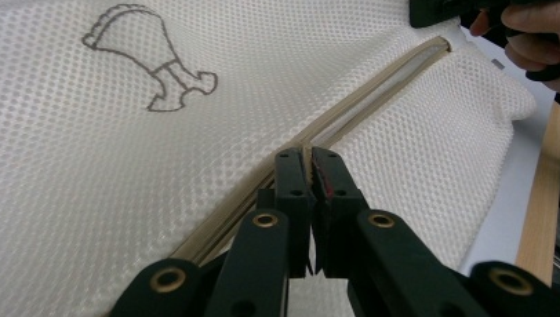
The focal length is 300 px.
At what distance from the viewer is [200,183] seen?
0.353 feet

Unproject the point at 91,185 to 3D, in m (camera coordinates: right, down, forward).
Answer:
(-0.073, 0.010, 0.114)

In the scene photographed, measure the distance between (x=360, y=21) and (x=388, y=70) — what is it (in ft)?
0.216

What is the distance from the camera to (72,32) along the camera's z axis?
157 millimetres

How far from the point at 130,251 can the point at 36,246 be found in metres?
0.030

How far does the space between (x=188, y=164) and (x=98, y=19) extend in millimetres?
110

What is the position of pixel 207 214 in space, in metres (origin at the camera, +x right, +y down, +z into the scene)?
(-0.024, 0.019, 0.100)

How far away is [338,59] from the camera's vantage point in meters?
0.195

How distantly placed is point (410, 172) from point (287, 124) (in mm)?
72

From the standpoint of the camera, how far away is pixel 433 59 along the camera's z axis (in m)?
0.212

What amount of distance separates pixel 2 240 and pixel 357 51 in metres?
0.203

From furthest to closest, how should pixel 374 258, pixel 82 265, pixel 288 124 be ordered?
pixel 288 124, pixel 82 265, pixel 374 258

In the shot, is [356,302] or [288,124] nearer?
[356,302]

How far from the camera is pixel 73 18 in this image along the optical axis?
0.519 ft

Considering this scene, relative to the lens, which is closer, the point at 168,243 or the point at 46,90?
the point at 168,243

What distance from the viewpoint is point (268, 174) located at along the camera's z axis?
0.113 meters

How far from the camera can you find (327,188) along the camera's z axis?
0.271 ft

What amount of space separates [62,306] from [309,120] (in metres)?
0.111

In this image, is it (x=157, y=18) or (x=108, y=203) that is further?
(x=157, y=18)

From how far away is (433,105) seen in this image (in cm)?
18.5

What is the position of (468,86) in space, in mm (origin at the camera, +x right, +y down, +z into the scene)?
(135, -52, 214)

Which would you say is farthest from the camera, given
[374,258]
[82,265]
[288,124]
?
[288,124]

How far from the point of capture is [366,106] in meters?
0.165
